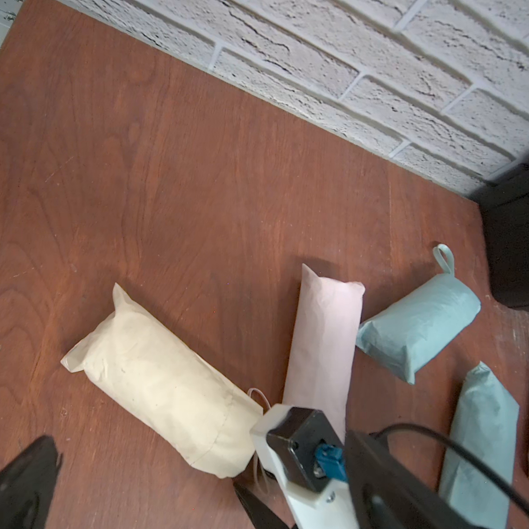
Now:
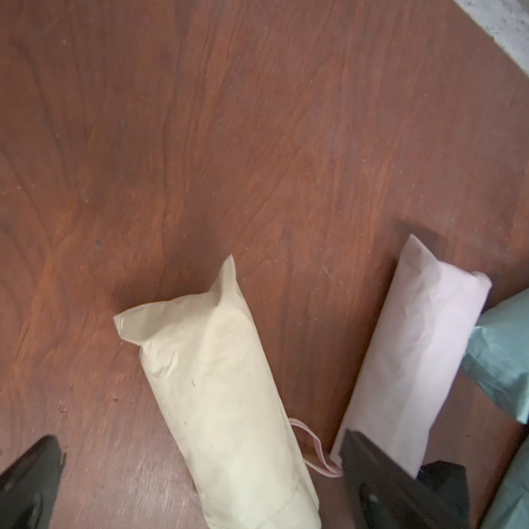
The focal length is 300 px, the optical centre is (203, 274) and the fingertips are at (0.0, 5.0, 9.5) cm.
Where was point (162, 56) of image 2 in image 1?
[117, 182]
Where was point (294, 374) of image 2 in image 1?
[237, 374]
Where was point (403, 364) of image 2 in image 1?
[309, 351]
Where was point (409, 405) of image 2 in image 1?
[319, 380]
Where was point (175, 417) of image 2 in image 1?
[125, 399]
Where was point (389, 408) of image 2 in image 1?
[306, 385]
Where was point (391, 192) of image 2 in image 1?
[287, 239]
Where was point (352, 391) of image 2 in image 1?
[284, 384]
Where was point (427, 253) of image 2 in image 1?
[311, 273]
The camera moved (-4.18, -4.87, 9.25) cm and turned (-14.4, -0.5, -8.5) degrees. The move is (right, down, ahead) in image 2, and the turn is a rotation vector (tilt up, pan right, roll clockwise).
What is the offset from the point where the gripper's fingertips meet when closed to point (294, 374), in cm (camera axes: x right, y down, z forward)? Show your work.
Same point in image 1: (237, 374)
Lens distortion: small
With the camera's turn undone = (237, 374) rotated by (14.4, 0.5, 8.5) degrees = (229, 299)
Parallax in y = 299 - 374 = -75 px
Pixels from centre = 299 - 274 = 25 px
Depth = (focal length × move down - pixels from centre × move ahead) / parallax = (300 × (-4.87) - 25 × 9.25) / (-75) = (-1461 - 231.25) / (-75) = -1692.25 / (-75) = 22.6 cm
Right of the camera ≈ 6.8 cm
Down from the camera ≈ 7.0 cm
Offset = (right, down, depth) - fingertips = (6.8, 7.0, 22.6) - (0.0, 5.0, 9.5) = (6.8, 2.0, 13.1) cm
Between the fingers? no
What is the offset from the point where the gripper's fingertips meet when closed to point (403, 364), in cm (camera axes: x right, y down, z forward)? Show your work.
Same point in image 1: (309, 351)
Lens distortion: small
With the camera's turn undone = (309, 351) rotated by (14.4, 0.5, 8.5) degrees = (301, 289)
Parallax in x = 301 - 403 = -102 px
Pixels from centre = 301 - 203 = 98 px
Depth = (focal length × move right - pixels from centre × move ahead) / parallax = (300 × (-4.18) - 98 × 9.25) / (-102) = (-1254 - 906.5) / (-102) = -2160.5 / (-102) = 21.2 cm
Right of the camera ≈ 14.2 cm
Down from the camera ≈ 6.0 cm
Offset = (right, down, depth) - fingertips = (14.2, 6.0, 21.2) - (0.0, 5.0, 9.5) = (14.2, 1.0, 11.7) cm
Between the fingers? no
